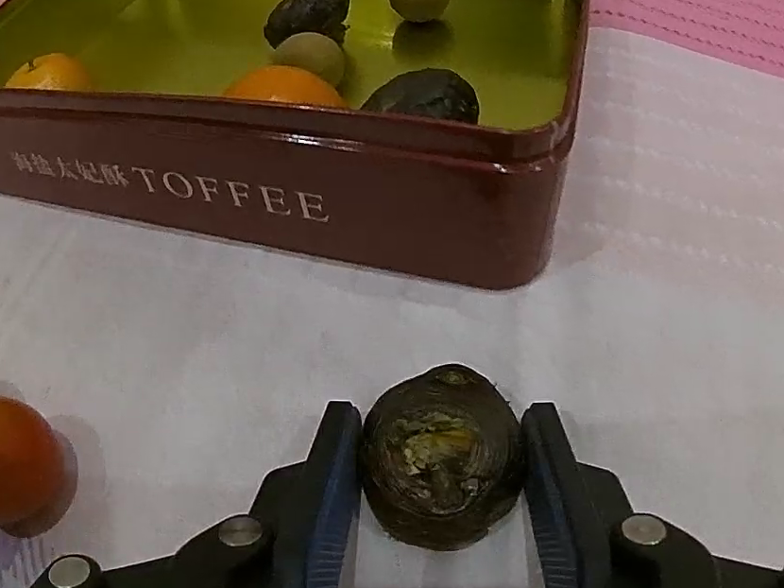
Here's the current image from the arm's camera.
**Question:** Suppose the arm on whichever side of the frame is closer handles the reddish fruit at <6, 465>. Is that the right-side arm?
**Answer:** no

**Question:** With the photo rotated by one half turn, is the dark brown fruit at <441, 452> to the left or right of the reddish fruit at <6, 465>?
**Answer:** left

